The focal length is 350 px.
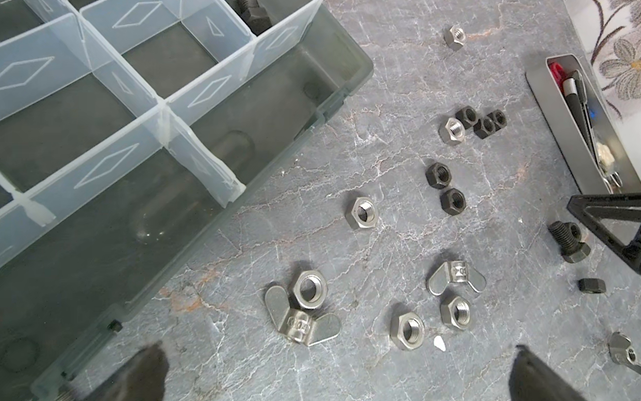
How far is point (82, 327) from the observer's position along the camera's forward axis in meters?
0.202

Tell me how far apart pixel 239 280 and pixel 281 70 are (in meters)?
0.161

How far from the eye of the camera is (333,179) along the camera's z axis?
0.285 m

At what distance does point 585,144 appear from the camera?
39.9 centimetres

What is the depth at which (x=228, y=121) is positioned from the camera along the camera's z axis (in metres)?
0.259

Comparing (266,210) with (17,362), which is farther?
(266,210)

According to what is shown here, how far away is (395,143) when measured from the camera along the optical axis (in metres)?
0.321

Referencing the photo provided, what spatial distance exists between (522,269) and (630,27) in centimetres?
50.1

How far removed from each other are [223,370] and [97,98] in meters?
0.180

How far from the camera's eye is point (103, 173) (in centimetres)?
19.6

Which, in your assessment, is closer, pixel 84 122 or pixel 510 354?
pixel 84 122

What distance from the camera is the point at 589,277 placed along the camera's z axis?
38.5 centimetres

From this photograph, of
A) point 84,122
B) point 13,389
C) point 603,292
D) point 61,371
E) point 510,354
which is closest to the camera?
point 61,371

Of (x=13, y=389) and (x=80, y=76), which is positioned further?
(x=80, y=76)

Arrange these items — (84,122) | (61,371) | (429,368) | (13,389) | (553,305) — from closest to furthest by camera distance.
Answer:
(61,371) → (13,389) → (84,122) → (429,368) → (553,305)

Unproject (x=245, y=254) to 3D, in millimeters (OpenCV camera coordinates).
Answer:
(-50, 34, 245)

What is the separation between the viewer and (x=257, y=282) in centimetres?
24.4

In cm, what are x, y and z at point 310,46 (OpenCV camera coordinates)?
(-0.8, -12.7, 29.3)

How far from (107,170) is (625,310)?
0.530 meters

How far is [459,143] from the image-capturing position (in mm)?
354

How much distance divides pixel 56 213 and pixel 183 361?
0.105 metres

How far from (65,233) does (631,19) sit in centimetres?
80.2

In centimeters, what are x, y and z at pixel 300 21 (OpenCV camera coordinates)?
(-1.5, -12.9, 25.7)
